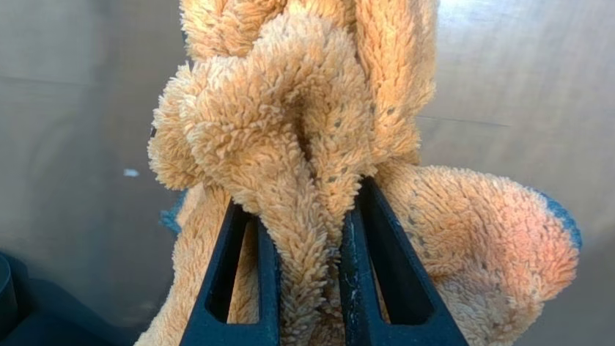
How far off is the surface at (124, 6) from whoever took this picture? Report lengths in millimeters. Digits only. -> 395
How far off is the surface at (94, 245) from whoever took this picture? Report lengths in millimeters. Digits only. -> 482
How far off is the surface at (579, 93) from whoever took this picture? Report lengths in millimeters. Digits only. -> 446
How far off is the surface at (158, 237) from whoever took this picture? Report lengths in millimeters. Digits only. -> 483
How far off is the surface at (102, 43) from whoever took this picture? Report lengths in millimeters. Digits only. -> 405
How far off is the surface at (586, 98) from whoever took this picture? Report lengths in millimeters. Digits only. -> 448
